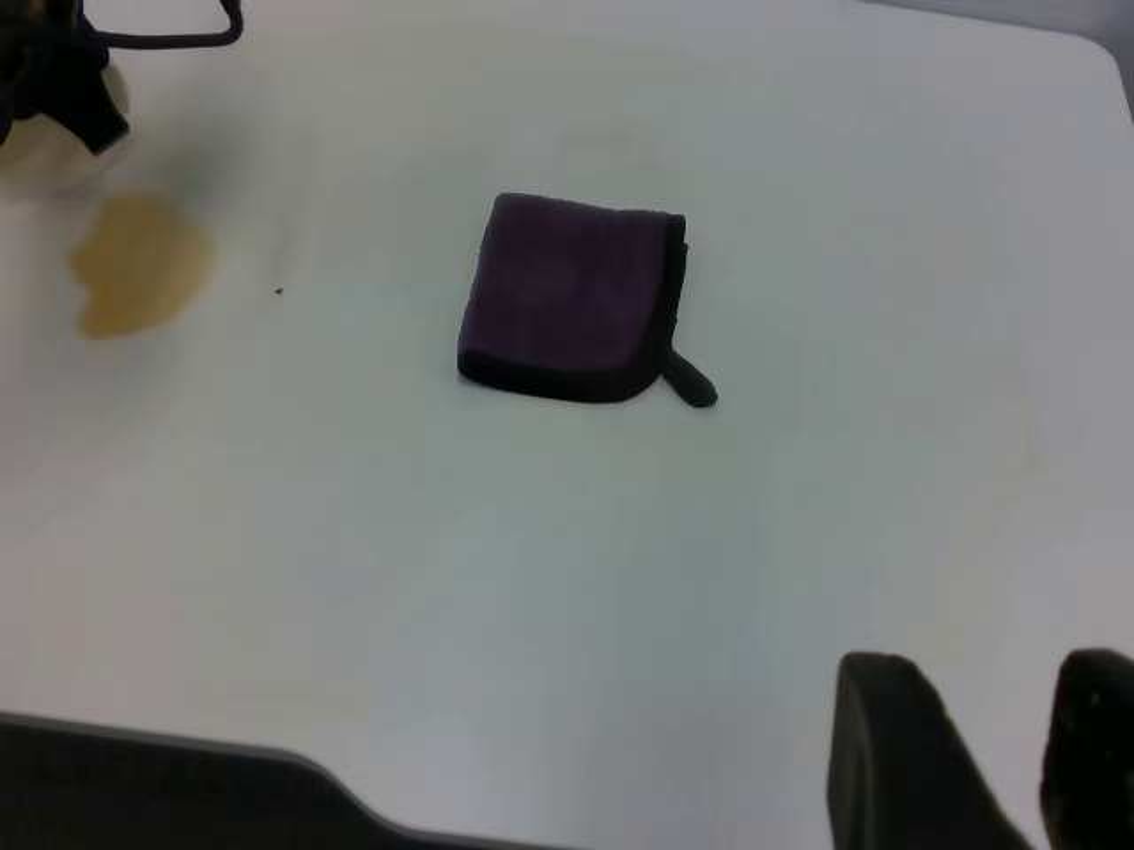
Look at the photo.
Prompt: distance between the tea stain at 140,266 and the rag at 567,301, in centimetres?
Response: 23.1 centimetres.

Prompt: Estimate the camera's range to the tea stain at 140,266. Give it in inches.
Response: 23.1 inches.

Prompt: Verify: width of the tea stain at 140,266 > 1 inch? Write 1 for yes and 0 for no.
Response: 1

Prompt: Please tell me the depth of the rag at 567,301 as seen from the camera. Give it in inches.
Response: 22.8 inches.

